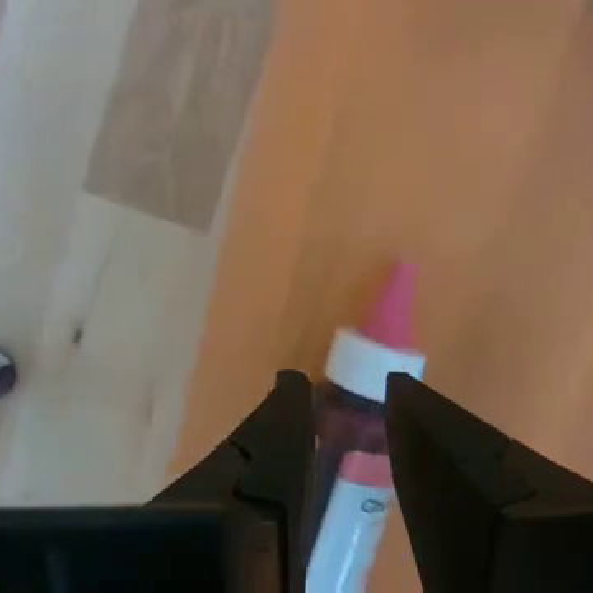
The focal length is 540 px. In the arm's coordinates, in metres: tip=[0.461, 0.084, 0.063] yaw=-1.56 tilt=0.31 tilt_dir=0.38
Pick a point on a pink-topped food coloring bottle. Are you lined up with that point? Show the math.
Pink-topped food coloring bottle: at (371, 353)
Going straight down, the gripper lands at: (353, 357)
Gap right in the picture ≈ 0.005 m
Gap up in the picture ≈ 0.001 m
Picture right, in the arm's axes = (cos(yaw), sin(yaw)) = (cos(-1.56), sin(-1.56)) = (0.011, -1.000)
Picture up, in the arm's axes = (-sin(yaw), cos(yaw)) = (1.000, 0.011)
Move = gap right × picture right + gap up × picture up = 0.005 × (0.011, -1.000) + 0.001 × (1.000, 0.011) = (0.001, -0.005) m
New position = tip + move = (0.461, 0.084) + (0.001, -0.005) = (0.462, 0.079) m
Length of the move = √(0.001² + (-0.005)²) = 0.005 m
Lined up (within 0.02 m)? 0.005 < 0.02, so yes
